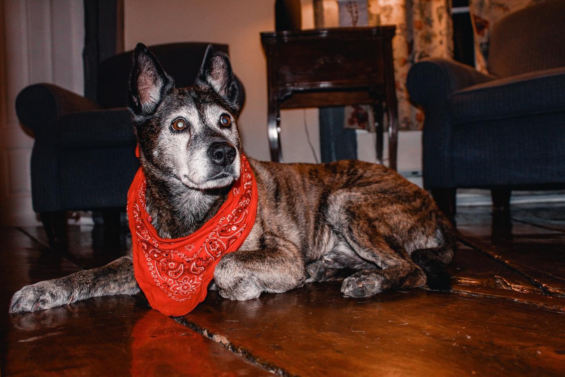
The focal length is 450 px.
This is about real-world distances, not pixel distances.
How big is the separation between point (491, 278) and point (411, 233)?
0.43 m

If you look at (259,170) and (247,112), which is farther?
(247,112)

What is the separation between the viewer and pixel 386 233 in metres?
2.18

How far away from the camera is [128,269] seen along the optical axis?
2096mm

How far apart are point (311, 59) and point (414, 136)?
2.33m

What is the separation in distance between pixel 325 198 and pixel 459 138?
1.83 metres

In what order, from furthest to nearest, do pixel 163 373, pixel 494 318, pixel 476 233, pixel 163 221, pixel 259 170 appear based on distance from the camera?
1. pixel 476 233
2. pixel 259 170
3. pixel 163 221
4. pixel 494 318
5. pixel 163 373

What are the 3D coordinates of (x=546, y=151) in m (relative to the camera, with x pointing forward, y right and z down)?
(3.33, 1.97, -0.28)

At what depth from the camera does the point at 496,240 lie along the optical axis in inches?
121

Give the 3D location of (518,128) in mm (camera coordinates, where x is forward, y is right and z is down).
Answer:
(3428, 1817, -458)

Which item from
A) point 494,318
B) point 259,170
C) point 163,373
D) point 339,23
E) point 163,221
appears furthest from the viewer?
point 339,23

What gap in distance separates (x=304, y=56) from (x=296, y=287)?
9.07ft

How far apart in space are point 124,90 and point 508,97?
3.98 meters

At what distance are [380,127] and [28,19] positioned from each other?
15.9 feet

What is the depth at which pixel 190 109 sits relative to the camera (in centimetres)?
210

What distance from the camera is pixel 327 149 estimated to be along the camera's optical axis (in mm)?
5879

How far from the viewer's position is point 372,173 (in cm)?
249

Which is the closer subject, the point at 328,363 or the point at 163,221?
the point at 328,363

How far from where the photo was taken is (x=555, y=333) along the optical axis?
1.32 m

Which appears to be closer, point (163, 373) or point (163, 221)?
point (163, 373)

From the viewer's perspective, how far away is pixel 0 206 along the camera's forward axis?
210 inches

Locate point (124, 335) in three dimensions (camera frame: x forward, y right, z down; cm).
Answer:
(144, -51, 47)

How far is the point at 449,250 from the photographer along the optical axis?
91.6 inches
